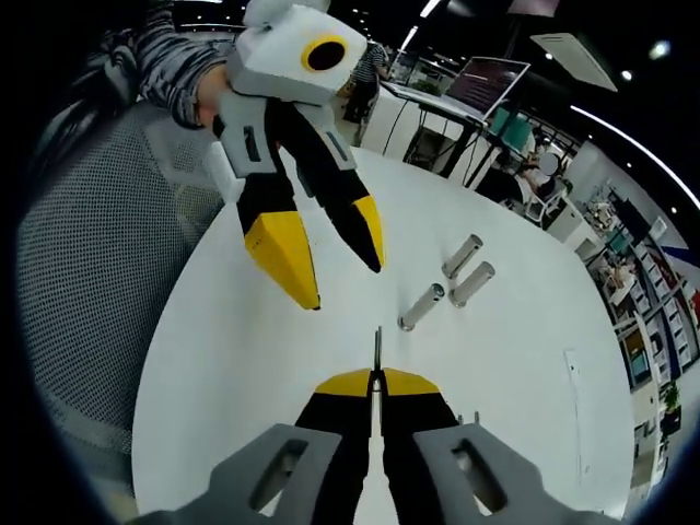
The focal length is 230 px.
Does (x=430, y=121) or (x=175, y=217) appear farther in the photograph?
(x=430, y=121)

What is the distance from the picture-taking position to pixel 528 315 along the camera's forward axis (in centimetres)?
30.7

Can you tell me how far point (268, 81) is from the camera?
0.09 meters

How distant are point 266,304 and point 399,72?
182.50 inches

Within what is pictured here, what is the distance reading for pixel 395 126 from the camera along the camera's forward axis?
68.90 inches

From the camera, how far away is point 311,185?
146 millimetres

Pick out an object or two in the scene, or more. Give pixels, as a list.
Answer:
- cotter pin (377, 348)

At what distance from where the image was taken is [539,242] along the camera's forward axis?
539mm

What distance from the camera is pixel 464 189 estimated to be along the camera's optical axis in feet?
1.76

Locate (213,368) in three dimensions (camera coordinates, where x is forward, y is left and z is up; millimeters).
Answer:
(142, 120, -79)

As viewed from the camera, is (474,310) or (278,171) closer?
(278,171)

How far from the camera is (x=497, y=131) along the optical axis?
1.32m

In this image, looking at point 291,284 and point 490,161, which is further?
point 490,161

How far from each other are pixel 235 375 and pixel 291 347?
5.4 centimetres

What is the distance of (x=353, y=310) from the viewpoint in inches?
8.69

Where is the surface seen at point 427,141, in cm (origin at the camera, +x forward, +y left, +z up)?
(219.0, -66.7, 136.6)

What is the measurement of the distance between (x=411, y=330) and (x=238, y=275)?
180 millimetres

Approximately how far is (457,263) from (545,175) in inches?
98.89
